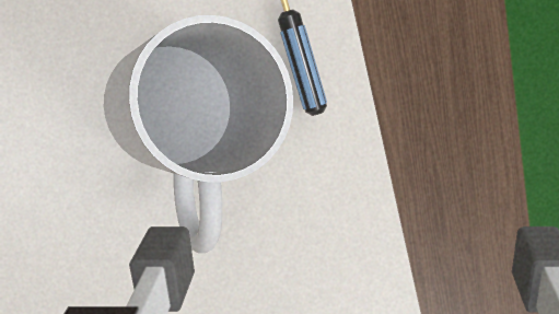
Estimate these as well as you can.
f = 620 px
What distance separates the screwdriver @ (x=301, y=57) from the camera, in inches?
=> 13.9 inches
How far does the arm still need to advance before the fingertips are even with the mug @ (x=200, y=112), in inches?
=> 7.4 inches
For the mug @ (x=200, y=112), what's the left/right correction for the gripper, in inches?
=> Left by 3.2 inches
